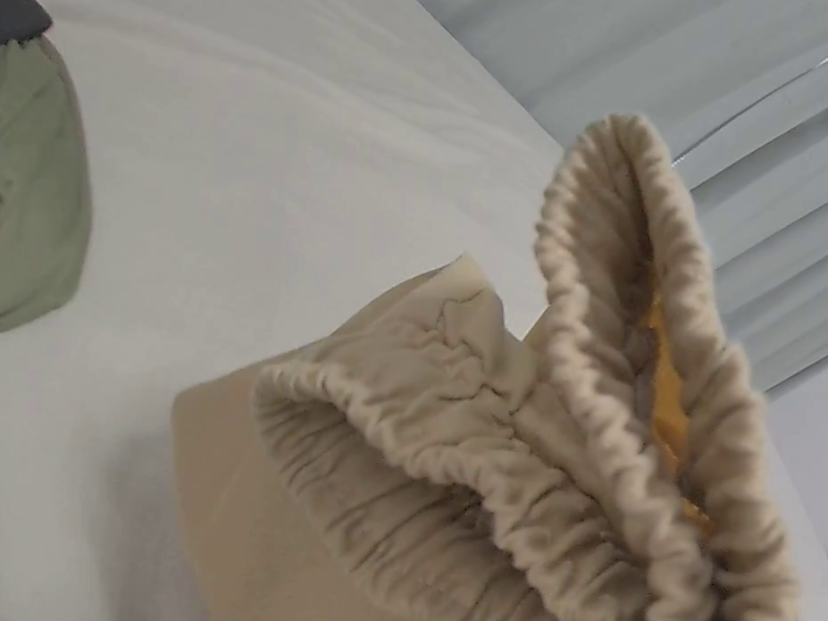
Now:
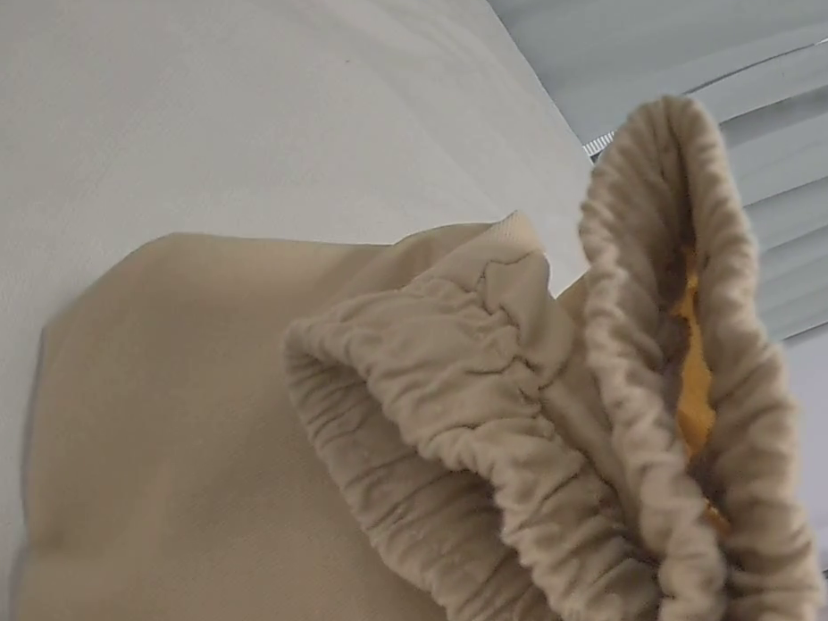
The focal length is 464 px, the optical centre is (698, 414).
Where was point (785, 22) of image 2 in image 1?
[783, 54]
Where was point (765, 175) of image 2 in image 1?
[791, 200]
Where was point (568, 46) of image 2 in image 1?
[587, 116]
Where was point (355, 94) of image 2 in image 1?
[433, 220]
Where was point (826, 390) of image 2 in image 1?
out of view
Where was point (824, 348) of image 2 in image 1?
out of view
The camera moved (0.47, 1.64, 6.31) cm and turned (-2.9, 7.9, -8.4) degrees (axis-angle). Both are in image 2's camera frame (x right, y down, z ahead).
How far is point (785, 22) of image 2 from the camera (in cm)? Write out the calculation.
Same point in image 1: (783, 54)
Lens distortion: too large to triangulate
Depth by eye ≈ 91.5 cm
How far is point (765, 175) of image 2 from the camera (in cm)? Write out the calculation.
Same point in image 1: (791, 200)
Lens distortion: too large to triangulate
Depth by eye ≈ 134.0 cm
